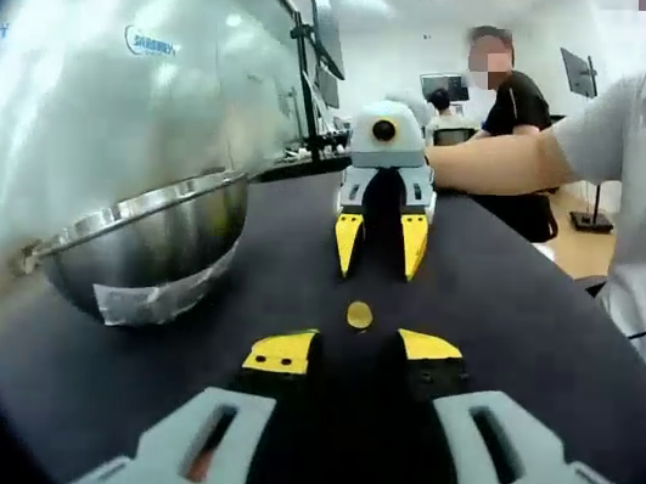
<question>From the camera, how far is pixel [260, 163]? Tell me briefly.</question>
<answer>The camera is separated from pixel [260, 163] by 1.43 metres.</answer>
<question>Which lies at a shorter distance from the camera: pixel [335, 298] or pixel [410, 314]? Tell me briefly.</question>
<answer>Between pixel [335, 298] and pixel [410, 314], the one more in the foreground is pixel [410, 314].</answer>
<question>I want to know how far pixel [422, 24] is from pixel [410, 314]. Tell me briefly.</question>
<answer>distance from pixel [422, 24] to pixel [410, 314] is roughly 3.84 metres</answer>
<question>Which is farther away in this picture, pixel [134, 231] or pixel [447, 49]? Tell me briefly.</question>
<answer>Seen from the camera, of pixel [134, 231] and pixel [447, 49] the further one is pixel [447, 49].</answer>
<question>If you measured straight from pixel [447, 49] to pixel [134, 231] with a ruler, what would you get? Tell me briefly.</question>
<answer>Between pixel [447, 49] and pixel [134, 231], the distance is 3.87 metres.</answer>
